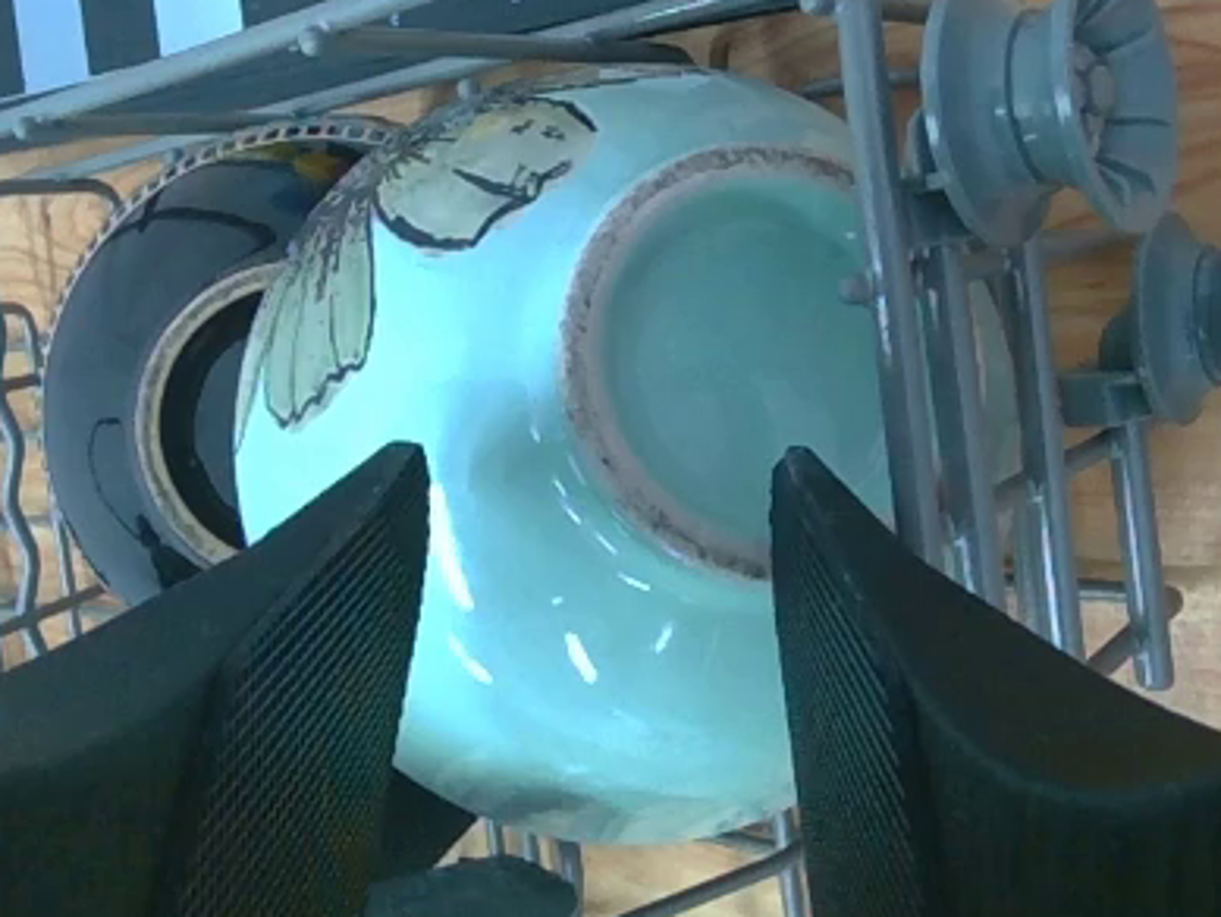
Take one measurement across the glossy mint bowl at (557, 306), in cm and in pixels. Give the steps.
Physical size ≈ 10.5 cm
Opposite edges: (522, 82), (598, 839)
Size in the image = √((598 - 522)² + (839 - 82)²) = 761 px
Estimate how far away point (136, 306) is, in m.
0.22
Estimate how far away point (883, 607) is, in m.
0.10
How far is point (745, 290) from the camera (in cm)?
17.3
